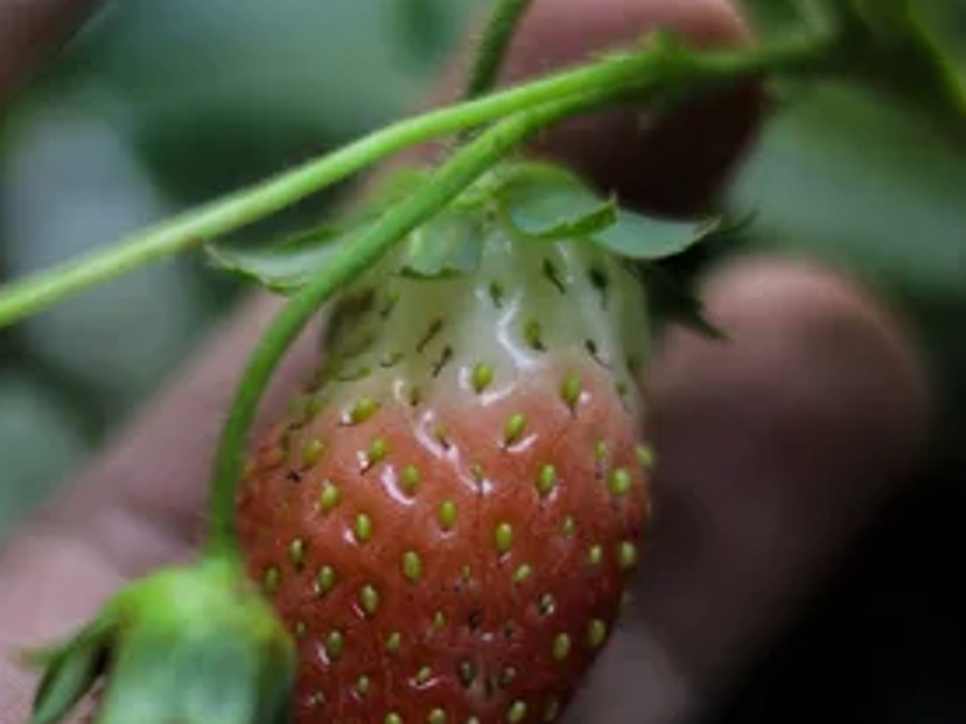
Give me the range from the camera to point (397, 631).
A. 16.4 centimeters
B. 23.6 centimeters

B

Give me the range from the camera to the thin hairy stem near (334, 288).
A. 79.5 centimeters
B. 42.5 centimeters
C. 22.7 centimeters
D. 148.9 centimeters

C

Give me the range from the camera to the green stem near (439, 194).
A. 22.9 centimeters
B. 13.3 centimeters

A

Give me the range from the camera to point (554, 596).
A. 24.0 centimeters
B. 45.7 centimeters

A

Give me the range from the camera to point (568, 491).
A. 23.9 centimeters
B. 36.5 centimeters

A

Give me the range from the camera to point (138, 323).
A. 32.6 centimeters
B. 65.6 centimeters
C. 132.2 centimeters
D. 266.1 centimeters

A

